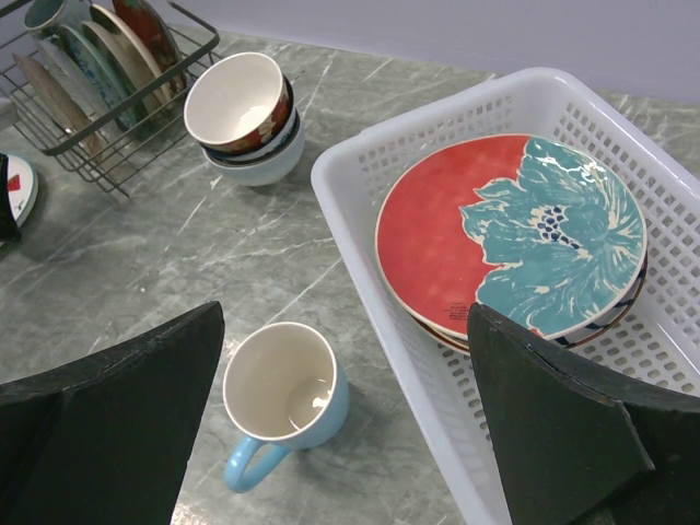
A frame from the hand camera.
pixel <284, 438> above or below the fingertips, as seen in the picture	below
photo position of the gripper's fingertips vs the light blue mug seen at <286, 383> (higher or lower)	higher
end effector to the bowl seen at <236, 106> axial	36 cm
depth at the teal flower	36 cm
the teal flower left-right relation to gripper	right
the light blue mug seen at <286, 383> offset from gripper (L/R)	left by 6 cm
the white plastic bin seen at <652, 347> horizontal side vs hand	right
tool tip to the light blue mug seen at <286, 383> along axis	7 cm
